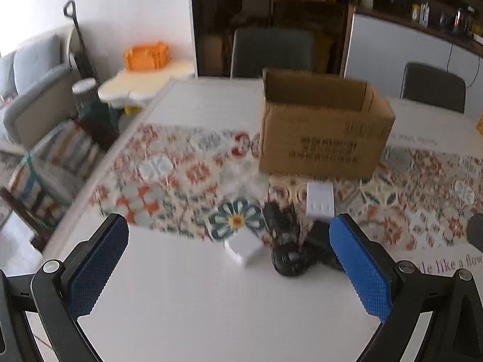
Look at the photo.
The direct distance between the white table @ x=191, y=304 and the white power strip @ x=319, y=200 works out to 26.2 centimetres.
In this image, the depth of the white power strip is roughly 38.8 centimetres.
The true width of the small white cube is 4.6 centimetres.
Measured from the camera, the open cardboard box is 37.0 centimetres away.
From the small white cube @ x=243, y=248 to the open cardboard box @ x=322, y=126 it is 22.4 centimetres.
